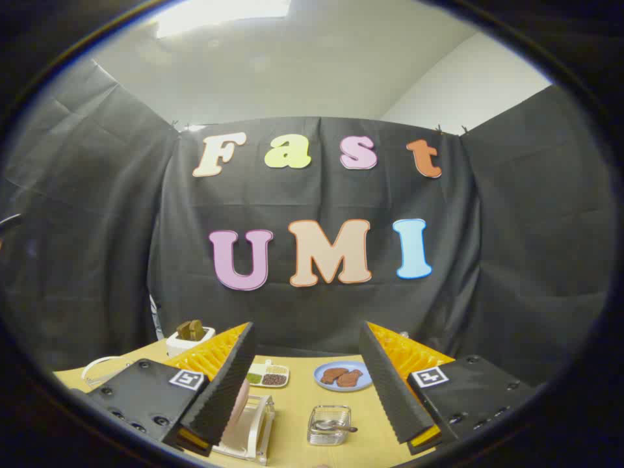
Q: Determine the distance from the point at (x=193, y=366) to the point at (x=391, y=302).
a: 90.6 cm
b: 175.1 cm
A: a: 90.6 cm
Q: which of the point at (x=228, y=97) and the point at (x=193, y=366) does the camera see from farther away
a: the point at (x=228, y=97)
b: the point at (x=193, y=366)
A: a: the point at (x=228, y=97)
Q: Compute the depth of the point at (x=405, y=173) in camera coordinates.
a: 95.7 cm
b: 135.5 cm
A: a: 95.7 cm
Q: Give the depth of the point at (x=438, y=119) relative to the camera.
a: 234.0 cm
b: 120.4 cm
c: 31.8 cm
d: 61.9 cm
A: b: 120.4 cm
Q: Could you figure out which of the point at (x=329, y=266) and the point at (x=385, y=104) is farther away?
a: the point at (x=329, y=266)
b: the point at (x=385, y=104)
A: b: the point at (x=385, y=104)
Q: Less than 200 cm from the camera: is that where the point at (x=391, y=302) is?
a: No
b: Yes
A: b: Yes
